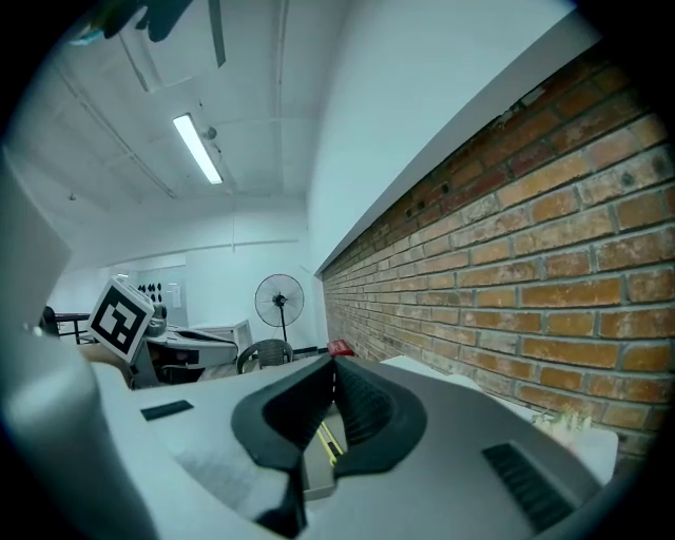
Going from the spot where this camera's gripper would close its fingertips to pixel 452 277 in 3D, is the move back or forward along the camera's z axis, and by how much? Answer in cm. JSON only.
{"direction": "forward", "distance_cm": 32.2}

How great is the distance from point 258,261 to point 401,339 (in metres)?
2.612

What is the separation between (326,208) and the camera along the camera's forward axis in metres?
1.380

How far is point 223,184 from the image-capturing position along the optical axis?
89.05 inches

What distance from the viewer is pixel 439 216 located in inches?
17.91

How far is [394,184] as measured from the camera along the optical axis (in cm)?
47.1

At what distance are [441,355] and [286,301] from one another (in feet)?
6.869

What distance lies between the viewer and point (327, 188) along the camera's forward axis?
1.270m

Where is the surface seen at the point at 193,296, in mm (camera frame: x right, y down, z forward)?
(-2614, 414, 2284)

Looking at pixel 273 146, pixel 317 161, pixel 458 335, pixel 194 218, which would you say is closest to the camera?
pixel 458 335

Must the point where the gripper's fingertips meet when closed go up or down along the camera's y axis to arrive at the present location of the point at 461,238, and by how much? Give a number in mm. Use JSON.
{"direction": "up", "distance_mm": 155}

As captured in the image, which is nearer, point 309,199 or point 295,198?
point 309,199

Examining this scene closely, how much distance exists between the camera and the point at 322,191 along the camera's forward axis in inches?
58.83

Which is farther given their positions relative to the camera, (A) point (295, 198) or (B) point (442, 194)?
(A) point (295, 198)

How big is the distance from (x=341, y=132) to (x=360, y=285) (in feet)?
3.485

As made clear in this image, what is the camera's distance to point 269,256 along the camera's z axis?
2.662 meters

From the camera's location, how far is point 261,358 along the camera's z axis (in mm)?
1318

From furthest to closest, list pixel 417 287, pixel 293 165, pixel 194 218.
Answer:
pixel 194 218, pixel 293 165, pixel 417 287

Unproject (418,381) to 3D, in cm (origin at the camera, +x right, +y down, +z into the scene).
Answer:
(4.4, 5.8, 7.2)

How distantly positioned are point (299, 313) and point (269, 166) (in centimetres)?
238.9

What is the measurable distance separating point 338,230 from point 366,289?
45.7cm

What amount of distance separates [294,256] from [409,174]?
2.533 metres

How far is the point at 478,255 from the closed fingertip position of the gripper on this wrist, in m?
0.457

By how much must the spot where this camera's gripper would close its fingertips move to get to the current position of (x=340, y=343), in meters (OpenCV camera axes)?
(0.028, 0.652, 1.436)

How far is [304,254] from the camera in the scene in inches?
109.97

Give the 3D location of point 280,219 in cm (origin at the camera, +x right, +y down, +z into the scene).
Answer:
(-107.9, -100.6, 277.6)
